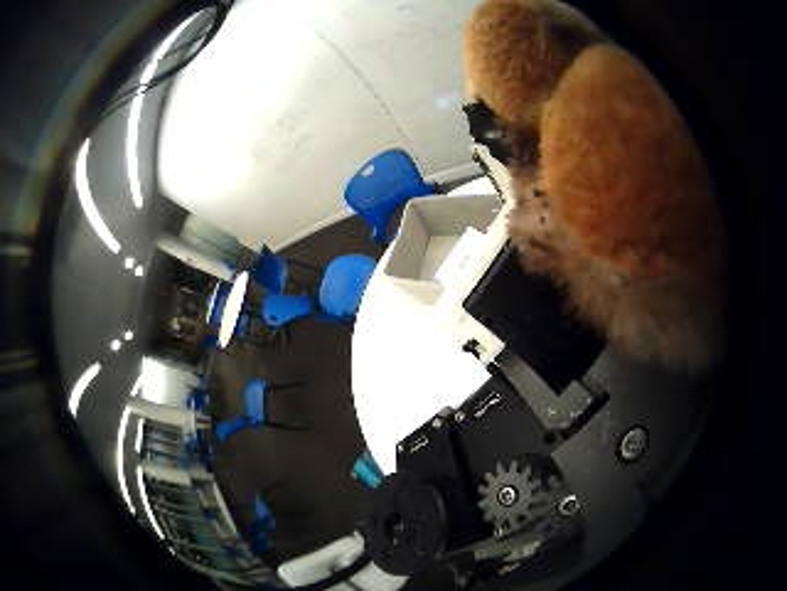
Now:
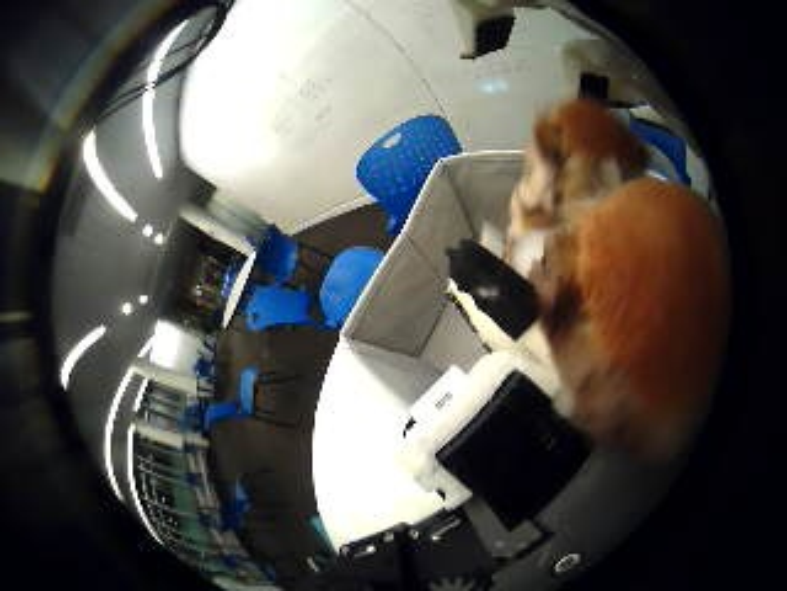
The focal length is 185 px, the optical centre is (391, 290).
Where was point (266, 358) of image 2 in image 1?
[264, 373]
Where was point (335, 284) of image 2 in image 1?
[334, 286]
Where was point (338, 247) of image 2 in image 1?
[322, 260]
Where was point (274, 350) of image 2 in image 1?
[270, 365]
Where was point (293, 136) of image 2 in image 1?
[273, 162]
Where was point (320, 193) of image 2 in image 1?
[299, 212]
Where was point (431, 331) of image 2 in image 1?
hidden
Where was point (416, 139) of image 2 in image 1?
[387, 170]
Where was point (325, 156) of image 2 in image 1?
[303, 178]
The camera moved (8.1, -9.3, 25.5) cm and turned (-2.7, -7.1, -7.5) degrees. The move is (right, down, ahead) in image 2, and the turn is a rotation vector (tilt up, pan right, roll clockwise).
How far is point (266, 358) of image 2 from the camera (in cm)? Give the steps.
In image 1: (264, 373)
Lens distortion: too large to triangulate
Depth by eye ≈ 220.9 cm
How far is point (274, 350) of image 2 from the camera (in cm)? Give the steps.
In image 1: (270, 365)
Lens distortion: too large to triangulate
Depth by eye ≈ 216.4 cm
